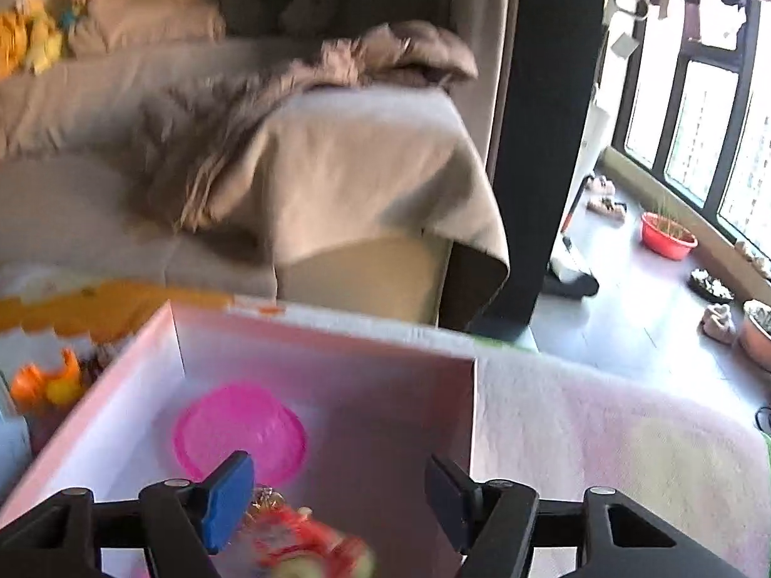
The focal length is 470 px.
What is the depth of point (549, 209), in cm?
104.5
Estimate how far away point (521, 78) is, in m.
0.78
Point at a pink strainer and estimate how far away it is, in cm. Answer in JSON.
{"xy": [241, 438], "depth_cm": 25.5}
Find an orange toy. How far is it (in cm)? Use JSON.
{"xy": [49, 380], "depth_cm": 27.4}
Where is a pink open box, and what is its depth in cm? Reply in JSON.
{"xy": [331, 358], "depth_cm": 27.4}
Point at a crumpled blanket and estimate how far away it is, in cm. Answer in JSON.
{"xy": [319, 134], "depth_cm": 49.5}
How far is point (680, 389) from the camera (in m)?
1.17
